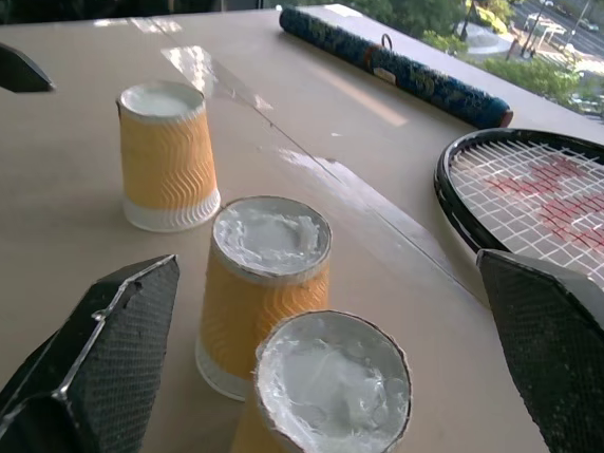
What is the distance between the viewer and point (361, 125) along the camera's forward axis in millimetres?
447

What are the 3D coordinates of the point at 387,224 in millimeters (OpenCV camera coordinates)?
(66, -2, 327)

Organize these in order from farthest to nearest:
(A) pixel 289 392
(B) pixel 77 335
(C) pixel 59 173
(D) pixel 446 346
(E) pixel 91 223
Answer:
(C) pixel 59 173
(E) pixel 91 223
(D) pixel 446 346
(A) pixel 289 392
(B) pixel 77 335

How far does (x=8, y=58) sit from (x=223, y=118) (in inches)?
7.67

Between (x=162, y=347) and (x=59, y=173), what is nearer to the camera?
(x=162, y=347)

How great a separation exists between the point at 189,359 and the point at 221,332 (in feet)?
0.135

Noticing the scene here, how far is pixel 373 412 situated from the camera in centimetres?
13.4

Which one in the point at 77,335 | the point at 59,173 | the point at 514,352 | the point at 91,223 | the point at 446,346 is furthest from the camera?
the point at 59,173

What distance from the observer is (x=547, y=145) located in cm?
43.6

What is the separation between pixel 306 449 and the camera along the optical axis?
0.394ft

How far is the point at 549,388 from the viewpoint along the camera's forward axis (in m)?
0.076

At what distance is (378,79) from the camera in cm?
54.5

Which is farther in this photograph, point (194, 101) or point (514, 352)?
point (194, 101)

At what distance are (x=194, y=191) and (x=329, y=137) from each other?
18.0 centimetres

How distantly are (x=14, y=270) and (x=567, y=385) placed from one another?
289 mm

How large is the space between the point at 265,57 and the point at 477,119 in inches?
11.34

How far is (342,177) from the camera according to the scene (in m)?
0.369

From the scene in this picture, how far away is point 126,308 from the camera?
7.2 cm

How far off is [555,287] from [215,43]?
0.603 m

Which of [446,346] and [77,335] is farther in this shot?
[446,346]

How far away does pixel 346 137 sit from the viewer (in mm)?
422

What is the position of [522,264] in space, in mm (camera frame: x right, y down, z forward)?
(45, 8, 86)

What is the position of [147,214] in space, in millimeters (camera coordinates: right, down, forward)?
(-108, -8, 286)
